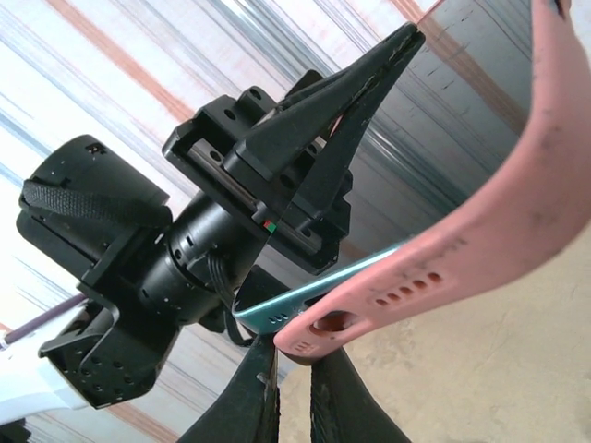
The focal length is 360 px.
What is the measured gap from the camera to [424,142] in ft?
2.544

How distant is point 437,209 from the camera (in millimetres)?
861

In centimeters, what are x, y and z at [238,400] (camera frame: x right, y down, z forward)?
(-0.9, 3.1, 6.3)

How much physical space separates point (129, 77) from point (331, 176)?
70.0 centimetres

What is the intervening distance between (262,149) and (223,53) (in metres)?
0.706

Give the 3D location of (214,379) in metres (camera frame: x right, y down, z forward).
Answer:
(-0.165, 0.336, 0.758)

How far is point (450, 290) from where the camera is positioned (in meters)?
0.054

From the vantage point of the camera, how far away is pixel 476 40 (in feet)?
1.661

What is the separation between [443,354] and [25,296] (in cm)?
70.8

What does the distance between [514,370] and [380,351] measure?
0.696 ft

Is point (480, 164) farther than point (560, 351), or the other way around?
point (480, 164)

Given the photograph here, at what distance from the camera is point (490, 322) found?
1.451 feet

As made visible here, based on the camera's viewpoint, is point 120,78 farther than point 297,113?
Yes

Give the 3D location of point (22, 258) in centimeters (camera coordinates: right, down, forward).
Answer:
(-49.1, 7.2, 65.4)

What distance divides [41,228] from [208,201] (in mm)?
105

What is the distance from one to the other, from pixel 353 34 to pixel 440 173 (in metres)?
0.366

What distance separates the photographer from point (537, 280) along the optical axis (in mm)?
431

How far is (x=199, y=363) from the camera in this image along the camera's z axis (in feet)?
2.453

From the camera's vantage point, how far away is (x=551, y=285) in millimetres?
412

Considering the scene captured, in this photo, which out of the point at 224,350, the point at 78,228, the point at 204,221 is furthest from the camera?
the point at 224,350

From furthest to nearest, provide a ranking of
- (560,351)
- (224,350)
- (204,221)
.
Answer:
(224,350)
(560,351)
(204,221)

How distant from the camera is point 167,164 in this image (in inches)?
28.67

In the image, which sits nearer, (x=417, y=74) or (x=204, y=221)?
(x=204, y=221)
